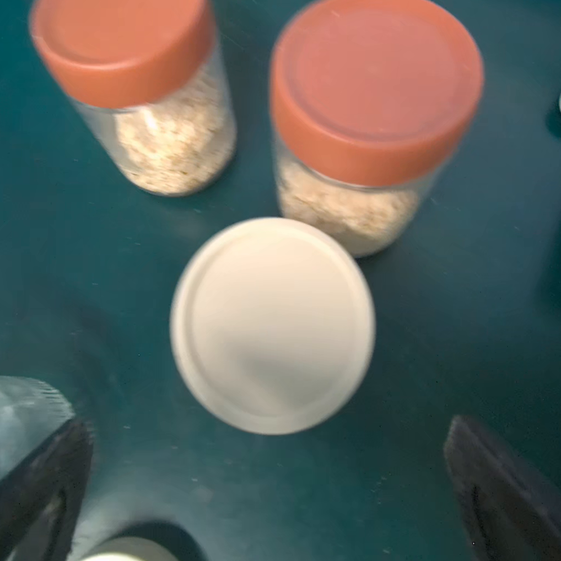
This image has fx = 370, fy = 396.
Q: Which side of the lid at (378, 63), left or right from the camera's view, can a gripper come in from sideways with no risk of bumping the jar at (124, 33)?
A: right
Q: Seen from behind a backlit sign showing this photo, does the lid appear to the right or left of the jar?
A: left
